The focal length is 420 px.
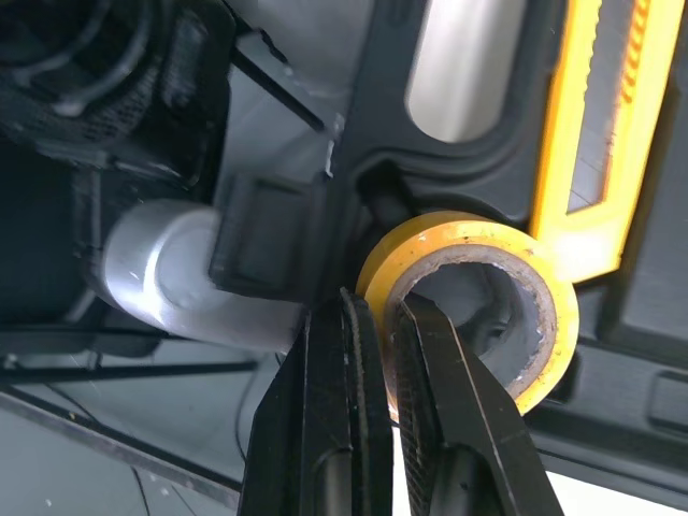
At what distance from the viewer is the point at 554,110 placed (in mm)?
107

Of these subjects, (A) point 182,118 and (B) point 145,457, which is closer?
(A) point 182,118

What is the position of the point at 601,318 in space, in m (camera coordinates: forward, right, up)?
(0.107, 0.067, -0.015)

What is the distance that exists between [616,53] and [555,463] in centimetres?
11.0

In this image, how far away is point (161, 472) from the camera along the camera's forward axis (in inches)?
30.00

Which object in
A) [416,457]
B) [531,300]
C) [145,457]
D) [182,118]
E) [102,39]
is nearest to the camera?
[416,457]

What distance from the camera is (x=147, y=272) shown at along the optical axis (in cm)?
23.6

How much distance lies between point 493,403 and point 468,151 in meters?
0.067

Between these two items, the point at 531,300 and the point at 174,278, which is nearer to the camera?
the point at 531,300

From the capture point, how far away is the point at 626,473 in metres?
0.107

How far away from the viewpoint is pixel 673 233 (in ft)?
0.333

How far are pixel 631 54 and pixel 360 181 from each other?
0.076 m

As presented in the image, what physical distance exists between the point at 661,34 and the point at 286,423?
12.7 cm

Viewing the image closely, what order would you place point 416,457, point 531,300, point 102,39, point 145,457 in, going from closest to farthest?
point 416,457, point 531,300, point 102,39, point 145,457

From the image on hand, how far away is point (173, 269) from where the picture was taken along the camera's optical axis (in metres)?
0.247

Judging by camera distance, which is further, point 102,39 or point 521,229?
point 102,39

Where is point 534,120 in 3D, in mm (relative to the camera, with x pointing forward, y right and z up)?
(110, 51, 37)

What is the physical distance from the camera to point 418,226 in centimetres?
9.2

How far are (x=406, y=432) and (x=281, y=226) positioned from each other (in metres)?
0.056

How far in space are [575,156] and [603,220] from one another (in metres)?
0.018

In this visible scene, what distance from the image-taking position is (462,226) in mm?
87

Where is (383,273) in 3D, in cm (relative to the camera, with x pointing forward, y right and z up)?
(8.9, 0.8, -0.3)

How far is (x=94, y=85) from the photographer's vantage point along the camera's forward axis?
7.80 inches
